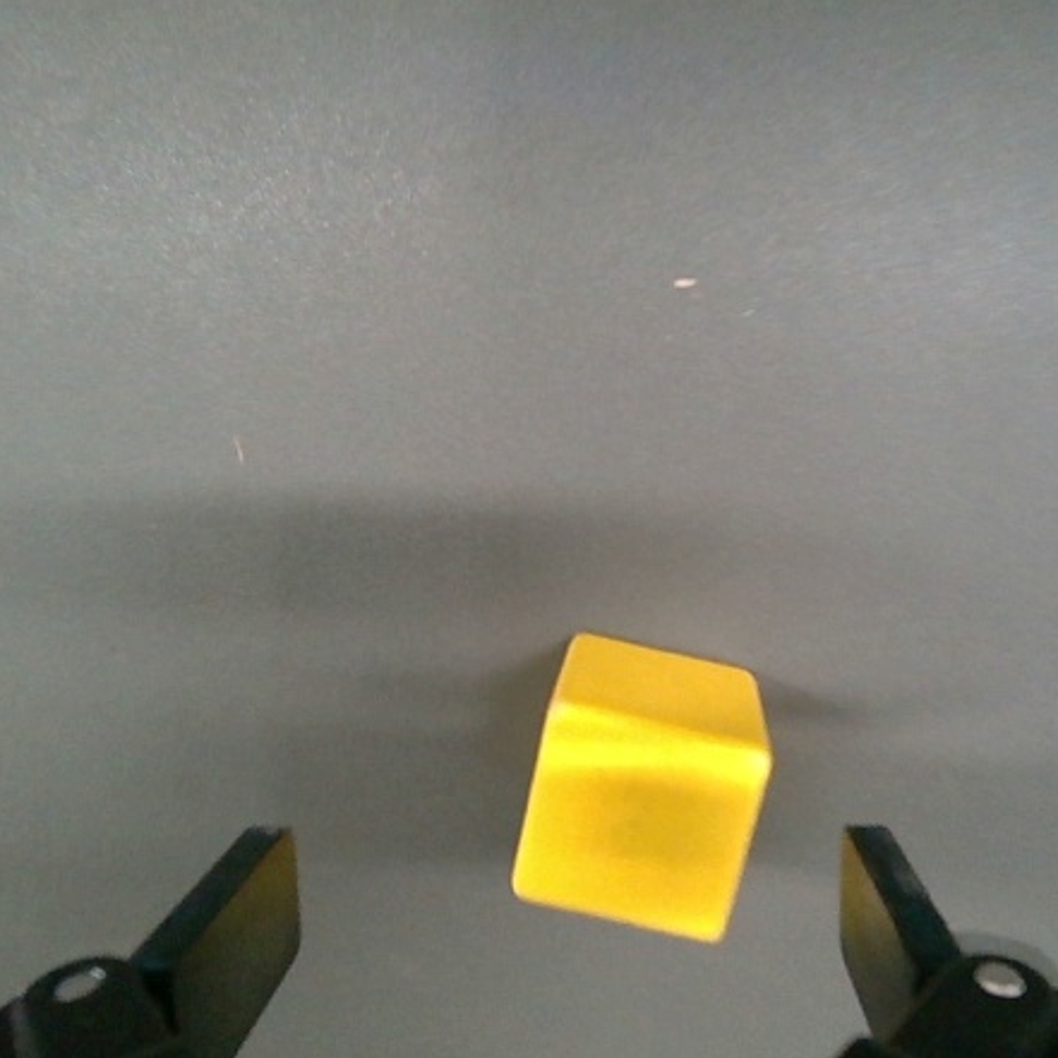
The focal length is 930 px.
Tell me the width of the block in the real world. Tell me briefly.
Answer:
About 4.8 cm, judging by the image.
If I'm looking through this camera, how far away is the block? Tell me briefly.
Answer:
That's 19.8 cm.
